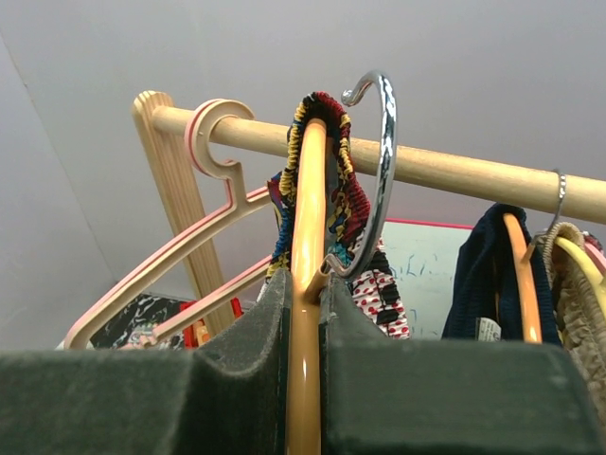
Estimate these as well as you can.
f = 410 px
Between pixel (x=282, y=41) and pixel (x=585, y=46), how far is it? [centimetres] 45.4
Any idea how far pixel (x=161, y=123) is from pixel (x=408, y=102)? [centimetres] 40.6
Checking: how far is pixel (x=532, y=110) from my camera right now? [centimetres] 61.5
